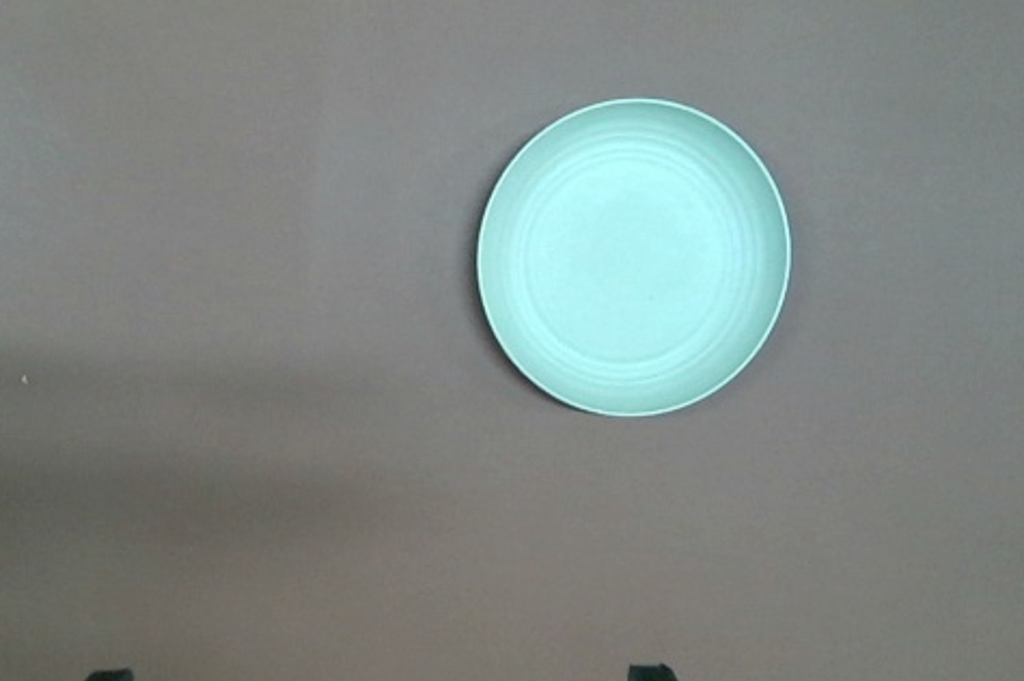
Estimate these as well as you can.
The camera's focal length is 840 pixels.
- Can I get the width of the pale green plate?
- 222 mm
